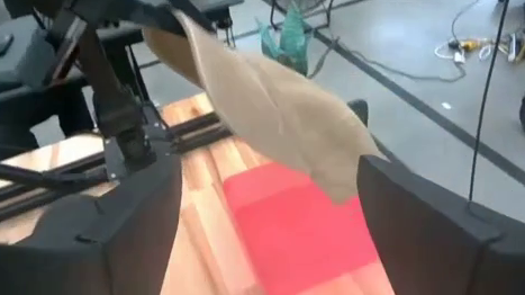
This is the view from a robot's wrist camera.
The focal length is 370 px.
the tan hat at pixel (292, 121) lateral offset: Right 30 millimetres.
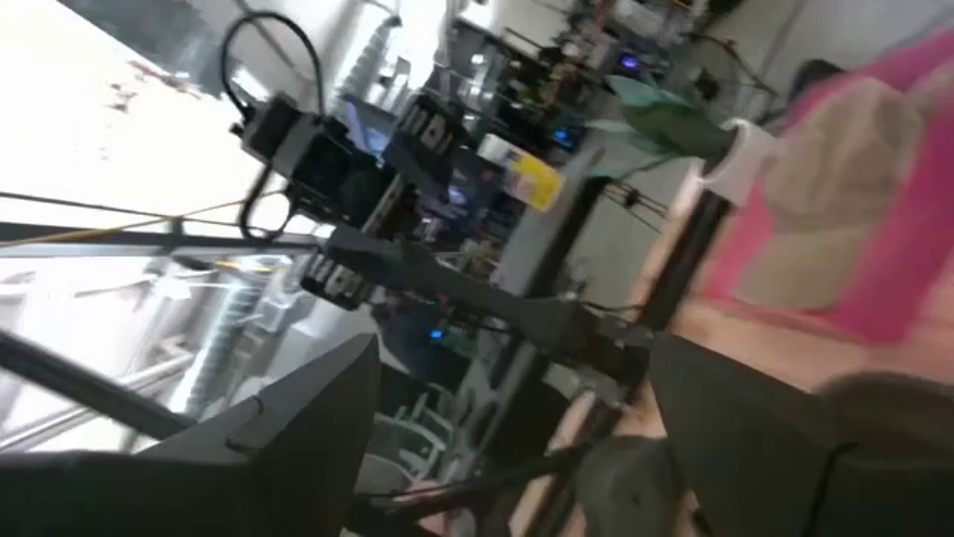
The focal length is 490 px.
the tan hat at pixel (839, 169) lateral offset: Right 290 millimetres.
